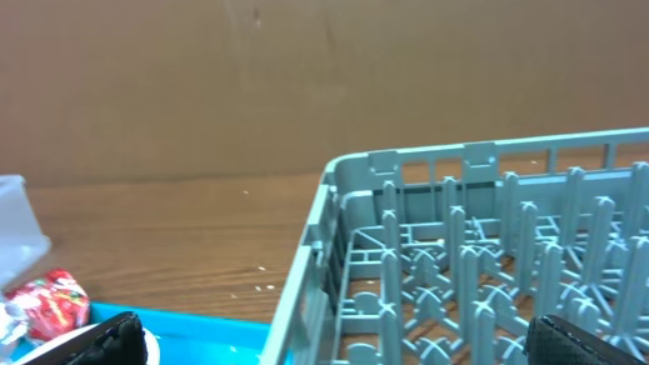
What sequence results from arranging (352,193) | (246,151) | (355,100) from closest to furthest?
(352,193)
(355,100)
(246,151)

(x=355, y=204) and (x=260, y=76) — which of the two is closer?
(x=355, y=204)

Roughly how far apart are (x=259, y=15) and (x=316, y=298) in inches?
17.45

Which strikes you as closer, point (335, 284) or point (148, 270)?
point (335, 284)

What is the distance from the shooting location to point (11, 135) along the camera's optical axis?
78.3cm

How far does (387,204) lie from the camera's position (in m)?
0.429

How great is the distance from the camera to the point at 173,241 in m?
0.529

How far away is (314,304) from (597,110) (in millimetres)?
489

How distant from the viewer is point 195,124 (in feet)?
2.220

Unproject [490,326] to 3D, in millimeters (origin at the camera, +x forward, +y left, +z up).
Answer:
(214, -90, -78)

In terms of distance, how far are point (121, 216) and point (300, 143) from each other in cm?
29.5

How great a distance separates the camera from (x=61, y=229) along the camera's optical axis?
618 mm

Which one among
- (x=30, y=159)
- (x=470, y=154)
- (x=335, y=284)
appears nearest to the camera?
(x=335, y=284)

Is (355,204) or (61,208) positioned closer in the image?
(355,204)

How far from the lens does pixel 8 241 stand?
0.503 m

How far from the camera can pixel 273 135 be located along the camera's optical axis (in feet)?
2.143

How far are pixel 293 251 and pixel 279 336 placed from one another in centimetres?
25.1

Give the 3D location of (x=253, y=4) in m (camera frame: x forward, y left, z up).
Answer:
(0.573, 0.099, 0.250)

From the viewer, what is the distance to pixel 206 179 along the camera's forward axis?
0.709m

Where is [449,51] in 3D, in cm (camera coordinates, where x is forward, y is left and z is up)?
(54.1, -16.8, 17.6)

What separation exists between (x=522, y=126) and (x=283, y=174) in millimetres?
368

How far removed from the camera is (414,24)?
537 millimetres

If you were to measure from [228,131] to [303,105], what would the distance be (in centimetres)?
13.8
